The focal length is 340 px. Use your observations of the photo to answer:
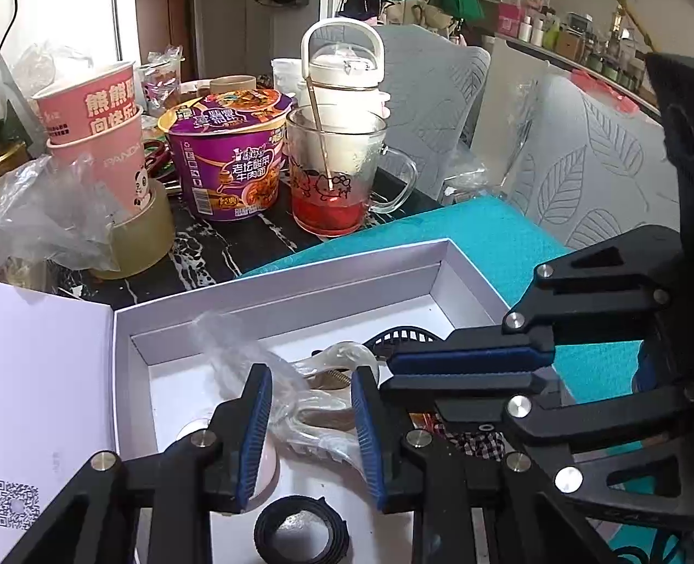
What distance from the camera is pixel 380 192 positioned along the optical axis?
0.40 meters

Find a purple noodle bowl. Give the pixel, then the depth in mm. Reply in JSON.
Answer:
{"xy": [229, 157], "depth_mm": 265}

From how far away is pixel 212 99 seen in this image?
31.0 centimetres

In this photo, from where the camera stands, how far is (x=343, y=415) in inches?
6.00

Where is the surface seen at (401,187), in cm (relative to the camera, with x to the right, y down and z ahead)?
(7.0, -11.9, 41.3)

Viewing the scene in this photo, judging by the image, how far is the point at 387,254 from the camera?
0.696ft

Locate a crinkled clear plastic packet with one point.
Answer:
(311, 410)

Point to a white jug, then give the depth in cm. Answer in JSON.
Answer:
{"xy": [344, 69], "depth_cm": 29.7}

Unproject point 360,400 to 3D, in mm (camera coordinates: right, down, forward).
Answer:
(5, 38, 103)

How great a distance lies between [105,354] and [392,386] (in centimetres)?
13.1

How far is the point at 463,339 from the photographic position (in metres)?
0.11

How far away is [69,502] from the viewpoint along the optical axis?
4.1cm

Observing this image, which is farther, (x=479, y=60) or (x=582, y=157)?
(x=479, y=60)

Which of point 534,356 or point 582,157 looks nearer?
point 534,356

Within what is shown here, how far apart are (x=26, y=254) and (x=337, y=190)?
0.24 metres

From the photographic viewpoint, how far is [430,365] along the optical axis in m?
0.11

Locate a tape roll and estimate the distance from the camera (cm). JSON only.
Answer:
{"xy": [141, 239], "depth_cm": 24.9}

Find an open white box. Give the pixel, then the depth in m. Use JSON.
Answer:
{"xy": [289, 294], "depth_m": 0.198}

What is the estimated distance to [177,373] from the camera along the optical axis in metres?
0.18

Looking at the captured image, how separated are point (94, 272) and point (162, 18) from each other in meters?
3.61

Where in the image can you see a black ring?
[303, 536]

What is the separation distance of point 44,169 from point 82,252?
71mm

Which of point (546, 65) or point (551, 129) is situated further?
point (546, 65)
